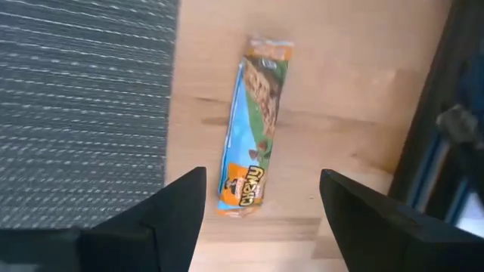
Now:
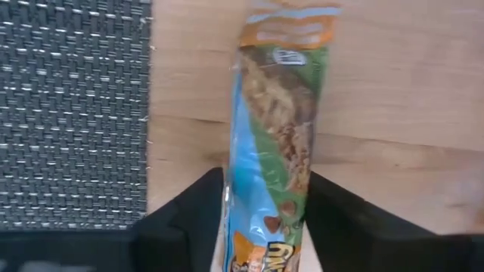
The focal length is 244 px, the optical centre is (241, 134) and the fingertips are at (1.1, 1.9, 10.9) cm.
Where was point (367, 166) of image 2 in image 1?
[301, 128]
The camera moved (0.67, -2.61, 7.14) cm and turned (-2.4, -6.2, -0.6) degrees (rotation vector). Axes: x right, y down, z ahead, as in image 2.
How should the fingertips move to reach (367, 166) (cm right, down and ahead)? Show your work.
Same point in image 1: (301, 128)
Lens distortion: small
Without the rotation = (301, 128) rotated by (2.4, 6.2, 0.6) degrees = (330, 118)
Disparity in y = 118 − 166 = -48 px
Pixels from centre = 118 − 134 = -16 px
Depth = (focal length × move down − pixels from centre × move ahead) ÷ disparity = (244 × (-2.61) − (-16) × 7.14) ÷ (-48) = (-636.84 − (-114.24)) ÷ (-48) = -522.6 ÷ (-48) = 10.9 cm
Right of the camera = (x − centre x) × depth ÷ focal length = (367 − 241) × 10.9 ÷ 244 = 5.6 cm
Down from the camera = (y − centre y) × depth ÷ focal length = (166 − 134) × 10.9 ÷ 244 = 1.4 cm
Offset = (right, down, depth) − fingertips = (5.6, 1.4, 10.9) − (1.1, 1.9, 10.9) = (4.5, -0.5, 0.0) cm
Is that point where the fingertips would close? maybe
